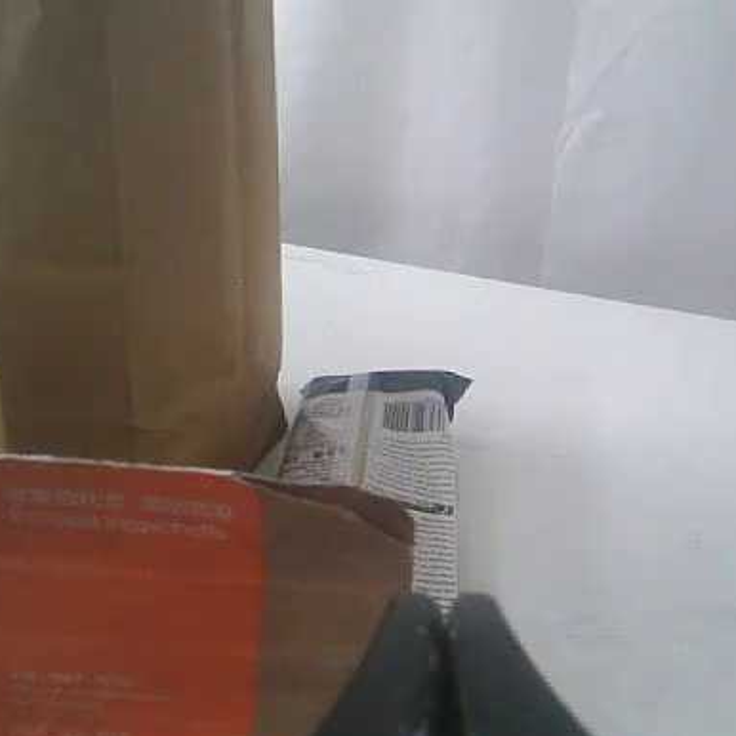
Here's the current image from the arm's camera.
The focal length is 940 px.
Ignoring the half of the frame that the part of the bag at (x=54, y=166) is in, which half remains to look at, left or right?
right
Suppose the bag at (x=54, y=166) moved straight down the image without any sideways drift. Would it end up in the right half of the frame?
no
